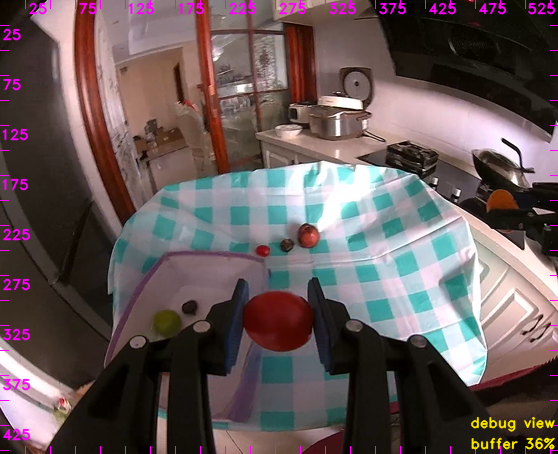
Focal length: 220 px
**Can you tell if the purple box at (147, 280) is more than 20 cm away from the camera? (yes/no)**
yes

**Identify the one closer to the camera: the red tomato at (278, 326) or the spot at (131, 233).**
the red tomato at (278, 326)

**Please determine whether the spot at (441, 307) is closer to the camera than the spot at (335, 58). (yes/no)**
yes

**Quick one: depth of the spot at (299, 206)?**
65.3 cm

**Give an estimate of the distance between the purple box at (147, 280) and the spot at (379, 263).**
56.0 cm

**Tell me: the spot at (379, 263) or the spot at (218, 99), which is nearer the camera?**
the spot at (379, 263)

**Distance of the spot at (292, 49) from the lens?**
122.2 cm

